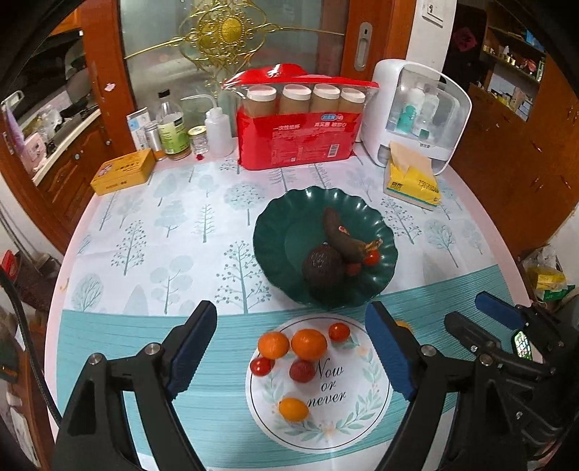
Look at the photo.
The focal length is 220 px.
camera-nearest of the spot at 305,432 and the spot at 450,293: The spot at 305,432
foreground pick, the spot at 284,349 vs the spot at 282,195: The spot at 284,349
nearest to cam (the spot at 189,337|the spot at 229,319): The spot at 189,337
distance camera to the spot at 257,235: 13.9 inches
